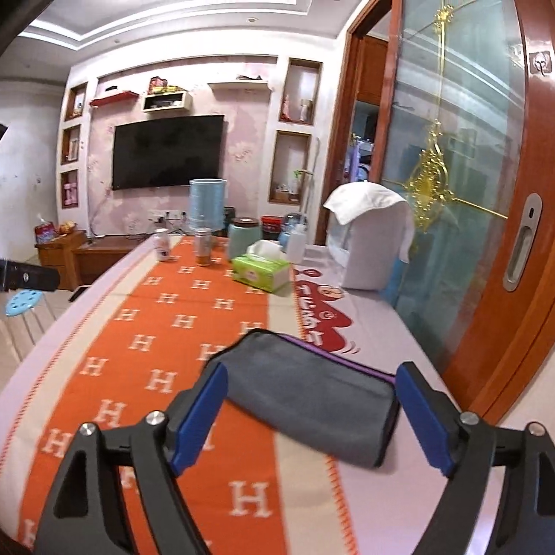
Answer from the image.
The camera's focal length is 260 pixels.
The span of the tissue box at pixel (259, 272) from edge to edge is 0.079m.
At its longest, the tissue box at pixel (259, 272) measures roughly 0.160m.
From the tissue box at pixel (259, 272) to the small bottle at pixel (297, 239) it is 0.242m.
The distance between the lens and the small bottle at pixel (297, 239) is 0.845m.
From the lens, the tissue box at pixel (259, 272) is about 0.656m away.
